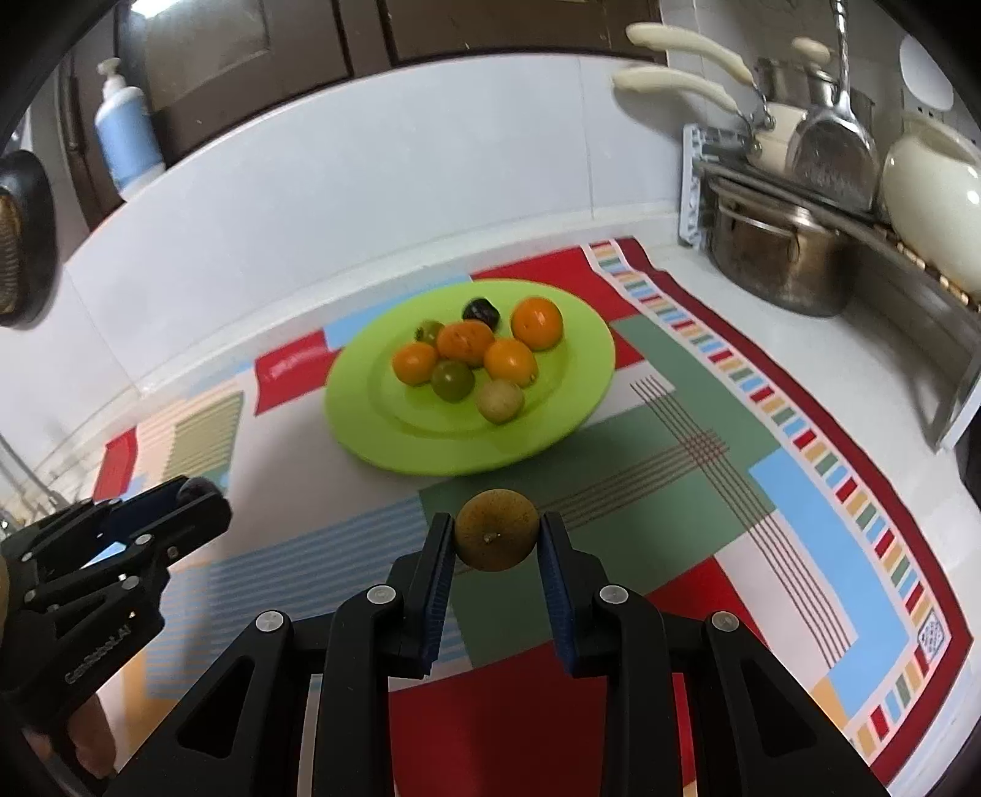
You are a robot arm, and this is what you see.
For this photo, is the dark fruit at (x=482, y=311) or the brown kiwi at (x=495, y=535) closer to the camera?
That's the brown kiwi.
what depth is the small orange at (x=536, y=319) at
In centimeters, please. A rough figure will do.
Close to 26 cm.
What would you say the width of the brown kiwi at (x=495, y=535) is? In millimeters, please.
25 mm wide.
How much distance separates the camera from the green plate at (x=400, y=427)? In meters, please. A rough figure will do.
The camera is 0.25 m from the green plate at (x=400, y=427).
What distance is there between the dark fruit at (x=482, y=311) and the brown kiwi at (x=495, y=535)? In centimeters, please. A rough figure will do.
Approximately 22 cm.
